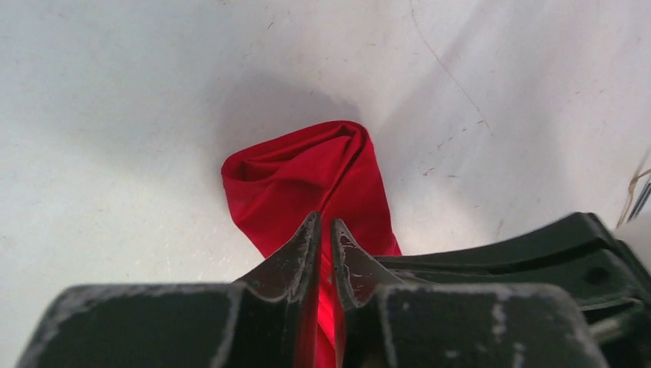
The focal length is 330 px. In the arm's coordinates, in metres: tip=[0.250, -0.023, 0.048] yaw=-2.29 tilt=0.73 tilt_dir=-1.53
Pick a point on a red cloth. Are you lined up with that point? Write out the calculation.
Red cloth: at (308, 172)
Going straight down, the gripper lands at: (305, 210)
Gap right in the picture ~ 0.004 m
Gap up in the picture ~ 0.018 m
Picture right, in the arm's axes = (cos(yaw), sin(yaw)) = (cos(-2.29), sin(-2.29)) = (-0.659, -0.752)
Picture up, in the arm's axes = (-sin(yaw), cos(yaw)) = (0.752, -0.659)
Move = gap right * picture right + gap up * picture up = 0.004 * (-0.659, -0.752) + 0.018 * (0.752, -0.659) = (0.011, -0.015) m
Goal = tip + move = (0.250, -0.023) + (0.011, -0.015) = (0.261, -0.038) m
Length of the move = sqrt(0.011**2 + (-0.015)**2) = 0.019 m
Lined up (within 0.02 m)? 0.019 < 0.02, so yes
